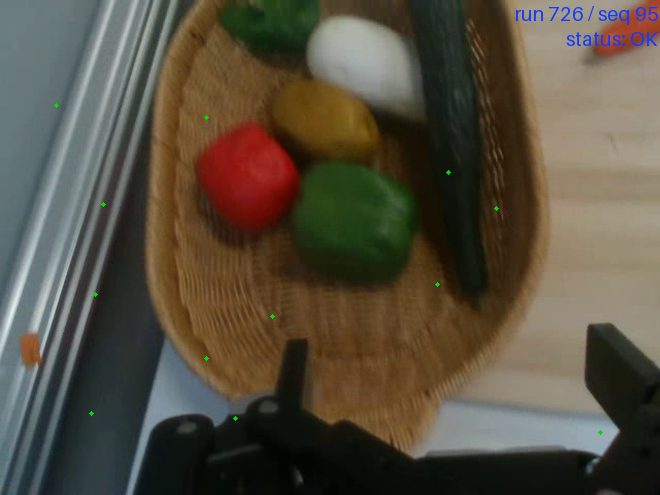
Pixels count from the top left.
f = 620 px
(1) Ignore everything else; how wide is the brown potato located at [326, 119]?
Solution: 0.052 m
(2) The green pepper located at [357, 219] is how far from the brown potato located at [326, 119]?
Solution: 0.084 m
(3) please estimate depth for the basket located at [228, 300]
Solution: 0.450 m
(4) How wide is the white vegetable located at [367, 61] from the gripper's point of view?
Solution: 0.055 m
